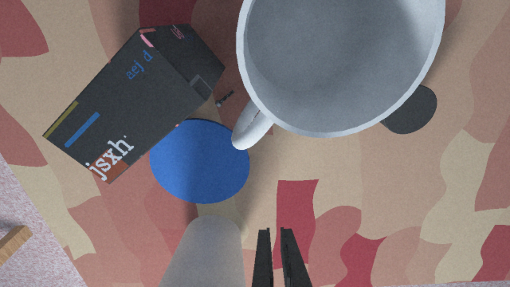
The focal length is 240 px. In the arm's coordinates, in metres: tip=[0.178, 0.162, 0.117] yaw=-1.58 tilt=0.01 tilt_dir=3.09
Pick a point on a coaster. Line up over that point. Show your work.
Coaster: at (200, 162)
Going straight down, the gripper lands at: (266, 154)
Offset right in the picture ~ -0.060 m
Offset up in the picture ~ -0.003 m
Picture right, in the arm's axes = (cos(yaw), sin(yaw)) = (cos(-1.58), sin(-1.58)) = (-0.009, -1.000)
Picture up, in the arm's axes = (-sin(yaw), cos(yaw)) = (1.000, -0.009)
Move = offset right * picture right + offset up * picture up = -0.060 * (-0.009, -1.000) + (-0.003) * (1.000, -0.009) = (-0.002, 0.060) m
Goal = tip + move = (0.178, 0.162) + (-0.002, 0.060) = (0.176, 0.222) m
Distance to move = sqrt((-0.002)**2 + 0.060**2) = 0.060 m
Lined up already (within 0.02 m)? 0.060 >= 0.02, so no
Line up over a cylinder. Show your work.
Cylinder: at (413, 112)
Going straight down, the gripper lands at: (266, 154)
Offset right in the picture ~ 0.106 m
Offset up in the picture ~ 0.047 m
Picture right, in the arm's axes = (cos(yaw), sin(yaw)) = (cos(-1.58), sin(-1.58)) = (-0.009, -1.000)
Picture up, in the arm's axes = (-sin(yaw), cos(yaw)) = (1.000, -0.009)
Move = offset right * picture right + offset up * picture up = 0.106 * (-0.009, -1.000) + 0.047 * (1.000, -0.009) = (0.046, -0.106) m
Goal = tip + move = (0.178, 0.162) + (0.046, -0.106) = (0.224, 0.056) m
Distance to move = sqrt(0.046**2 + (-0.106)**2) = 0.116 m
Lined up already (within 0.02 m)? 0.116 >= 0.02, so no
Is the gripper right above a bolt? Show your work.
Bolt: at (224, 99)
Going straight down, the gripper lands at: (266, 154)
Offset right in the picture ~ -0.033 m
Offset up in the picture ~ 0.055 m
Picture right, in the arm's axes = (cos(yaw), sin(yaw)) = (cos(-1.58), sin(-1.58)) = (-0.009, -1.000)
Picture up, in the arm's axes = (-sin(yaw), cos(yaw)) = (1.000, -0.009)
Move = offset right * picture right + offset up * picture up = -0.033 * (-0.009, -1.000) + 0.055 * (1.000, -0.009) = (0.055, 0.033) m
Goal = tip + move = (0.178, 0.162) + (0.055, 0.033) = (0.233, 0.195) m
Distance to move = sqrt(0.055**2 + 0.033**2) = 0.064 m
Lined up (within 0.02 m)? 0.064 >= 0.02, so no
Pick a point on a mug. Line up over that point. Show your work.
Mug: at (331, 63)
Going straight down, the gripper lands at: (266, 154)
Offset right in the picture ~ 0.048 m
Offset up in the picture ~ 0.079 m
Picture right, in the arm's axes = (cos(yaw), sin(yaw)) = (cos(-1.58), sin(-1.58)) = (-0.009, -1.000)
Picture up, in the arm's axes = (-sin(yaw), cos(yaw)) = (1.000, -0.009)
Move = offset right * picture right + offset up * picture up = 0.048 * (-0.009, -1.000) + 0.079 * (1.000, -0.009) = (0.079, -0.049) m
Goal = tip + move = (0.178, 0.162) + (0.079, -0.049) = (0.257, 0.113) m
Distance to move = sqrt(0.079**2 + (-0.049)**2) = 0.093 m
Lined up already (within 0.02 m)? 0.093 >= 0.02, so no
